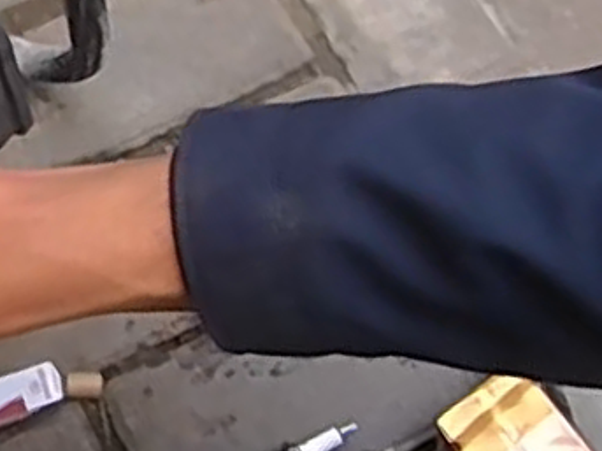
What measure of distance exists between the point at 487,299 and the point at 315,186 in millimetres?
59

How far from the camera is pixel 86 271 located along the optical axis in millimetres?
335

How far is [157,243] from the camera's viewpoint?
333 mm

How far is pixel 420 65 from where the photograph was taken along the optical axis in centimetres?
75.7

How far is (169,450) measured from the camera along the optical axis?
65.2 centimetres

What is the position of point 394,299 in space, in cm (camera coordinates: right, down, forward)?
(2.7, 2.2, 32.3)

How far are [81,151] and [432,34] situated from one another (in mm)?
263

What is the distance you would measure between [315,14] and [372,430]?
295 millimetres

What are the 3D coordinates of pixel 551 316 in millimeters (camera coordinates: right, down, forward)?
(70, 26, 313)

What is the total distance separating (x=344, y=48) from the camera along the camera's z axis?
75.9cm

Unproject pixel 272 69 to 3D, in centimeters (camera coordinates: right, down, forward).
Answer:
(-2.0, -10.8, 73.6)

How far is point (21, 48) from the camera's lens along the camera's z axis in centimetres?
68.4

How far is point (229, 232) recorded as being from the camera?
32.4 centimetres

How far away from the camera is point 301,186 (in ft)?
1.043

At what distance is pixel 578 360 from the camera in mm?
328

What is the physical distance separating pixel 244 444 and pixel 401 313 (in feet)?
1.173
